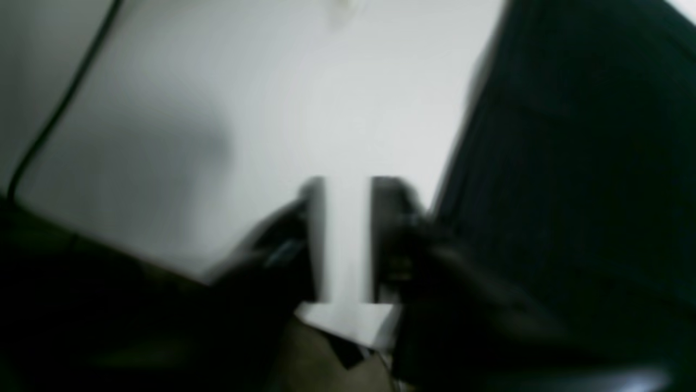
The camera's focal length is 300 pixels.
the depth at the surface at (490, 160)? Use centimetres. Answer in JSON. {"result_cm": 21.5}
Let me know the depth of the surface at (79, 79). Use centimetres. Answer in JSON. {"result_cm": 24.4}
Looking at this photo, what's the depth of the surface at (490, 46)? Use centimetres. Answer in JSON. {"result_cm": 22.0}
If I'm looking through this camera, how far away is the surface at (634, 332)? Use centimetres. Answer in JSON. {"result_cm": 20.5}
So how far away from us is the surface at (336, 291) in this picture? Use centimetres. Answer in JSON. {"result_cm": 21.4}
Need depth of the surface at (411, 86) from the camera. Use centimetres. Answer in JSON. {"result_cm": 22.2}
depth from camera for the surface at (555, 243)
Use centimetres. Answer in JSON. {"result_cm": 20.9}
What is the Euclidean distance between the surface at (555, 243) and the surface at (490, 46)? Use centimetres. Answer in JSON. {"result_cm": 15.2}
